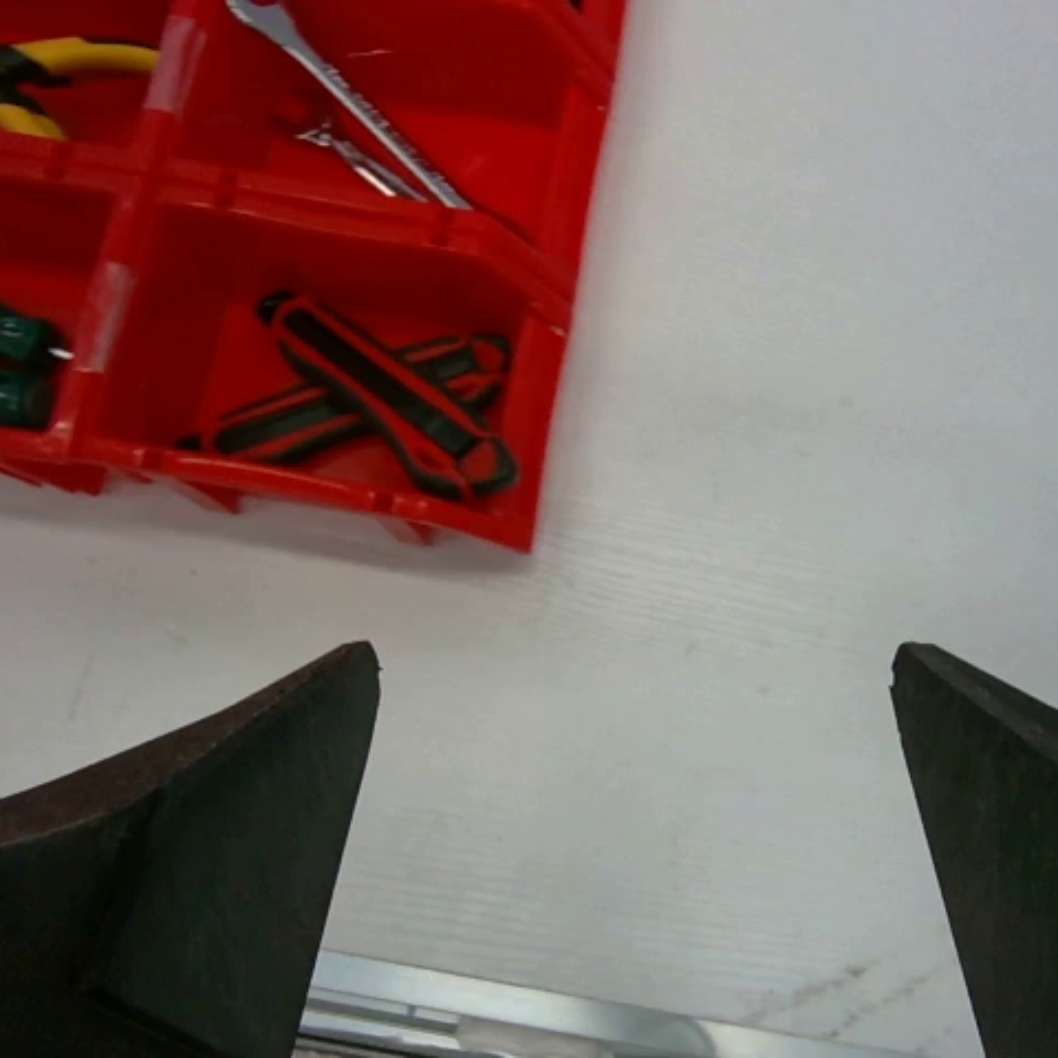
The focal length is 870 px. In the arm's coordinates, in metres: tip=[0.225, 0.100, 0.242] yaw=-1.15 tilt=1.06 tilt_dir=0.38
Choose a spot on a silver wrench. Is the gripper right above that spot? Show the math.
Silver wrench: at (364, 111)
Spot straight below the gripper: (600, 708)
Error right in the picture ≈ -0.109 m
Error up in the picture ≈ 0.265 m
Picture right, in the arm's axes = (cos(yaw), sin(yaw)) = (cos(-1.15), sin(-1.15)) = (0.408, -0.913)
Picture up, in the arm's axes = (-sin(yaw), cos(yaw)) = (0.913, 0.408)
Move = error right * picture right + error up * picture up = -0.109 * (0.408, -0.913) + 0.265 * (0.913, 0.408) = (0.197, 0.208) m
Target = tip + move = (0.225, 0.100) + (0.197, 0.208) = (0.422, 0.308) m
Length of the move = sqrt(0.197^2 + 0.208^2) = 0.286 m
Lined up (within 0.02 m)? 0.286 >= 0.02, so no
